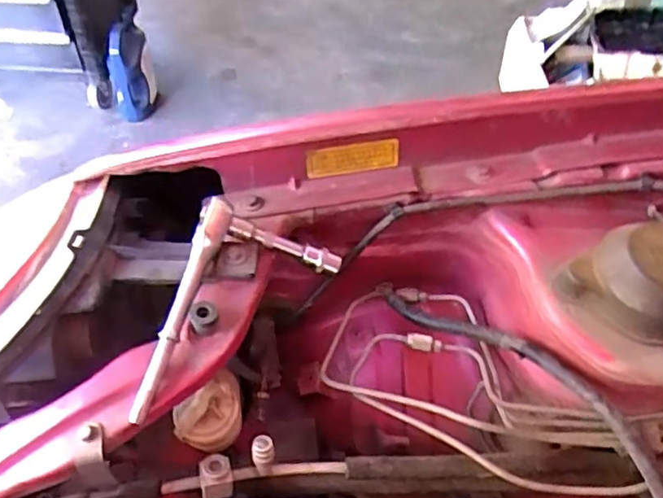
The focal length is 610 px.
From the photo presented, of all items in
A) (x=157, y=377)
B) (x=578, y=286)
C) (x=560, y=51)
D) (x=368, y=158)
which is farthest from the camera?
(x=560, y=51)

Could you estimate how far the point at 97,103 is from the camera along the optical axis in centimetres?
201.4

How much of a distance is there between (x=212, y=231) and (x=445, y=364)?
266mm

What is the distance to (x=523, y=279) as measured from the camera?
1.614 ft

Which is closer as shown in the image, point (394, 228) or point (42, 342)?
point (42, 342)

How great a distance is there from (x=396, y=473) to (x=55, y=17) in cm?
167.8

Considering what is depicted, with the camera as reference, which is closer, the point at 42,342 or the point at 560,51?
the point at 42,342

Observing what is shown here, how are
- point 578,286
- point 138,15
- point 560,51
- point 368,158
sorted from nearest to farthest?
point 578,286
point 368,158
point 560,51
point 138,15

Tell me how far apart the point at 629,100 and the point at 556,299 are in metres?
0.177

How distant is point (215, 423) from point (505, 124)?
1.102 feet

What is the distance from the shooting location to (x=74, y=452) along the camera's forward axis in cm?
40.2

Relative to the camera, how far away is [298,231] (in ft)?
1.691

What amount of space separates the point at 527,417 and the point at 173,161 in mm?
350

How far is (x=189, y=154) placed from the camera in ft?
1.581

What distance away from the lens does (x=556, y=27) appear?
181.0 centimetres

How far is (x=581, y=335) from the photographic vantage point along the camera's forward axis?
46.6 cm

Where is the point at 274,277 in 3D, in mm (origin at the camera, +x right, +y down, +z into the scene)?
(-54, 27, 570)

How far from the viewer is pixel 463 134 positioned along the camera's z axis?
0.511 m

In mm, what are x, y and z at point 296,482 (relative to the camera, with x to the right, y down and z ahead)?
(-28, 184, 470)

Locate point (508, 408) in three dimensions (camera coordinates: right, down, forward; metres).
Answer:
(0.140, 0.127, 0.482)

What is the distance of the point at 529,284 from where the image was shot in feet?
1.602

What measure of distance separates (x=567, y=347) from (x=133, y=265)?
1.099 feet

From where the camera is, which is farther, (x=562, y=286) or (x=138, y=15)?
(x=138, y=15)
